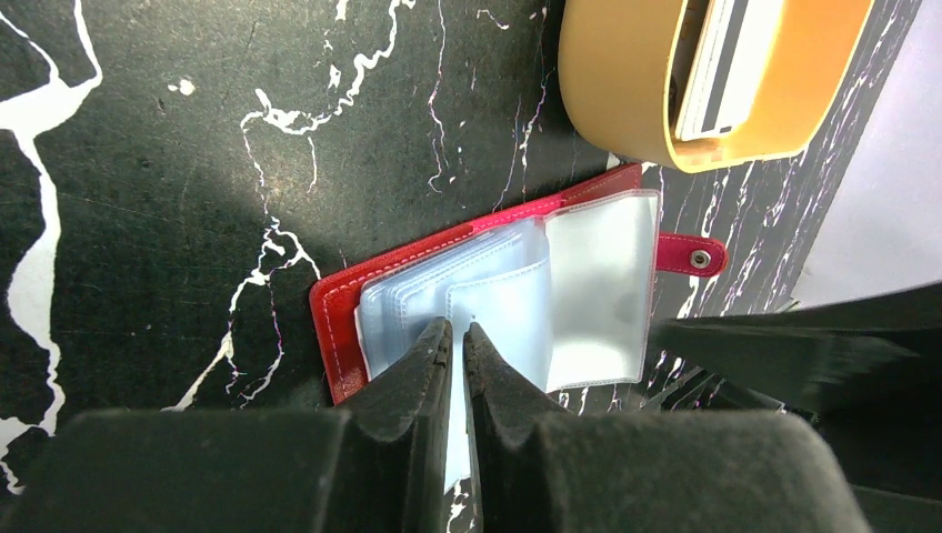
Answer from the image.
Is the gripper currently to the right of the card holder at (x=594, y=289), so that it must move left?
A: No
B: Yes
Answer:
A: No
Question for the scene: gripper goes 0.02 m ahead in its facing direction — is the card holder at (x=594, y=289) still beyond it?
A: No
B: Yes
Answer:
B: Yes
